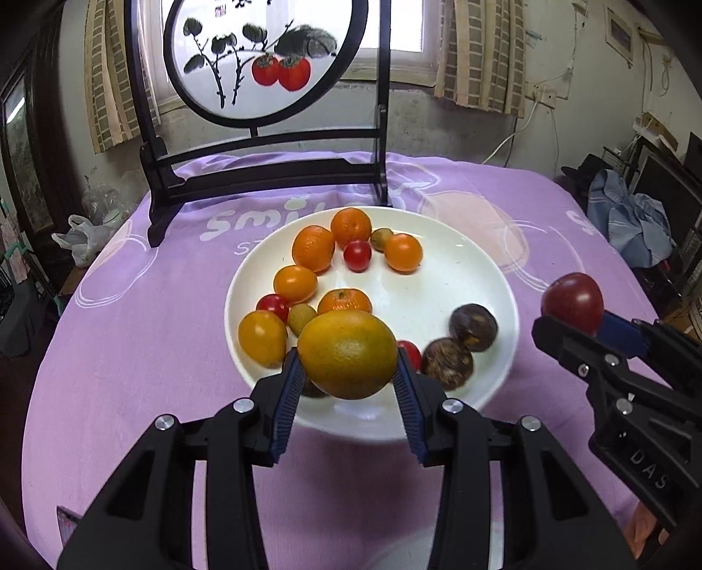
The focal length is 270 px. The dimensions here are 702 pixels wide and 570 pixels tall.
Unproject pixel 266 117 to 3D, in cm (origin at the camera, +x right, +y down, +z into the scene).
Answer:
(-10.0, -21.5, 28.0)

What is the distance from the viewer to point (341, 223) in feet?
0.899

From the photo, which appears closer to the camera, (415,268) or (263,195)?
(415,268)

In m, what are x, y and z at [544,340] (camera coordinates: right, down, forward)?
(0.095, 0.025, 0.103)

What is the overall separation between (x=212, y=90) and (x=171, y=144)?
2.663 feet

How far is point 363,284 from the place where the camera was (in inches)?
10.39

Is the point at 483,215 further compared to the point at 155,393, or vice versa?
the point at 483,215

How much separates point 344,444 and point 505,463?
5.08 inches

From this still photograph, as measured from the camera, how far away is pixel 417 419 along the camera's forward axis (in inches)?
2.93

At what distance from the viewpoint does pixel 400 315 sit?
0.784ft

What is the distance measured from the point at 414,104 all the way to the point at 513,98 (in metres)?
0.358

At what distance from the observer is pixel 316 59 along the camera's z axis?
0.696ft

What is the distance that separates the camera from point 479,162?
932mm

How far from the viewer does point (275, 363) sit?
0.606 feet

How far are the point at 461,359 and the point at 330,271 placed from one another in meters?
0.155

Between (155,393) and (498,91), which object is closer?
(155,393)

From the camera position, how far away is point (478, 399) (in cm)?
15.4

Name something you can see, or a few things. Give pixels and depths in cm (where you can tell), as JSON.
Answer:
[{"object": "round painted screen", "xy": [259, 57]}, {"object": "plum", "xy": [573, 301], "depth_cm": 9.1}, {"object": "purple cloth", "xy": [145, 307], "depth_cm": 24.0}, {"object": "plastic bag", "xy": [81, 239]}, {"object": "white plate", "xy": [478, 272], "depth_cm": 25.3}]
